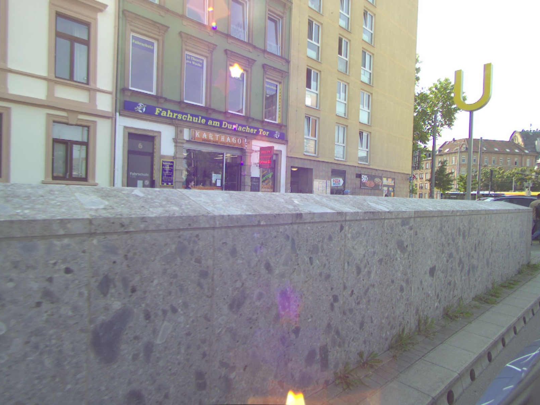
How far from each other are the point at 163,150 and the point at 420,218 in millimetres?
11710

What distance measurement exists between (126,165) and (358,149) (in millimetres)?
15832

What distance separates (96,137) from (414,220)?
1139 centimetres

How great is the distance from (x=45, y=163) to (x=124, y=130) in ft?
9.60

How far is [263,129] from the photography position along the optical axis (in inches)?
667

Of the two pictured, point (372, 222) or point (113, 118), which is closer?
point (372, 222)

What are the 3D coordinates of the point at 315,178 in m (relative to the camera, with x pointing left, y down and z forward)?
(-2.68, -1.36, 20.17)

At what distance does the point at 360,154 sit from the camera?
23.7 m

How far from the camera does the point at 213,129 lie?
48.5ft

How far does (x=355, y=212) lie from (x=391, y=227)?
0.57 m

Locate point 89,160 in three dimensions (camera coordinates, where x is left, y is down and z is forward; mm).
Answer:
(6378, -1438, 11416)

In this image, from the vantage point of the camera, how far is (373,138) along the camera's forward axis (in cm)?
2446

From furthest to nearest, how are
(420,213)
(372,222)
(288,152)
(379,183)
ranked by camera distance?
1. (379,183)
2. (288,152)
3. (420,213)
4. (372,222)

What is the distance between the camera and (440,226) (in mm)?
3846

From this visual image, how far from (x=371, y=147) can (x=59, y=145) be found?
19.7 meters

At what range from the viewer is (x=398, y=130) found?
27.0 meters

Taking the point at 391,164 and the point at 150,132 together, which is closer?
the point at 150,132

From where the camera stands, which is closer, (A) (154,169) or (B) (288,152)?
(A) (154,169)

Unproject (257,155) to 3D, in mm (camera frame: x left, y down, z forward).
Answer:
(646, -2274, 16925)

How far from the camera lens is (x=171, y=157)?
13647mm

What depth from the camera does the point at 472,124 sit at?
8335mm

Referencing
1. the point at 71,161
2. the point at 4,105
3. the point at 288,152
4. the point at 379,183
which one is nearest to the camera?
the point at 4,105

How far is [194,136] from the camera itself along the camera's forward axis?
1407 cm
